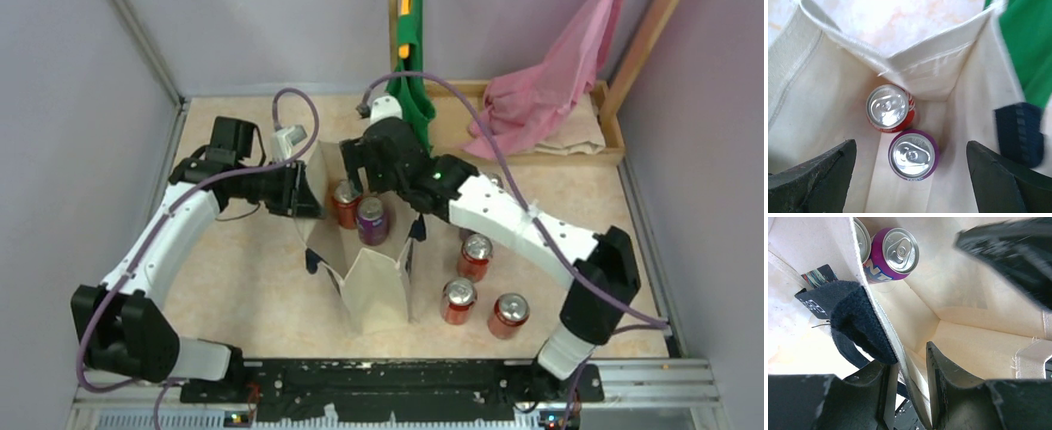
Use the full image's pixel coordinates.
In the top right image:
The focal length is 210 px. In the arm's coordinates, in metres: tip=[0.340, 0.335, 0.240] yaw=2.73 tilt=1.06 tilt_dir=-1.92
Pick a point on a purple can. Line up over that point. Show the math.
Purple can: at (913, 154)
Spot straight below the gripper: (921, 151)
Offset right in the image ~ -0.010 m
Offset up in the image ~ -0.003 m
Image right, in the arm's axes = (cos(yaw), sin(yaw)) = (cos(2.73), sin(2.73)) = (-0.916, 0.400)
Image up, in the arm's axes = (-sin(yaw), cos(yaw)) = (-0.400, -0.916)
Move = offset right * image right + offset up * image up = -0.010 * (-0.916, 0.400) + (-0.003) * (-0.400, -0.916) = (0.010, -0.001) m
Target = tip + move = (0.340, 0.335) + (0.010, -0.001) = (0.350, 0.334) m
Length of the move = sqrt(0.010**2 + (-0.001)**2) = 0.010 m
Lined up already (within 0.02 m)? 0.010 < 0.02, so yes
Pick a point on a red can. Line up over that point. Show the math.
Red can: at (888, 108)
Spot straight below the gripper: (921, 151)
Offset right in the image ~ -0.041 m
Offset up in the image ~ 0.051 m
Image right, in the arm's axes = (cos(yaw), sin(yaw)) = (cos(2.73), sin(2.73)) = (-0.916, 0.400)
Image up, in the arm's axes = (-sin(yaw), cos(yaw)) = (-0.400, -0.916)
Move = offset right * image right + offset up * image up = -0.041 * (-0.916, 0.400) + 0.051 * (-0.400, -0.916) = (0.017, -0.063) m
Target = tip + move = (0.340, 0.335) + (0.017, -0.063) = (0.357, 0.272) m
Length of the move = sqrt(0.017**2 + (-0.063)**2) = 0.065 m
Lined up already (within 0.02 m)? 0.065 >= 0.02, so no
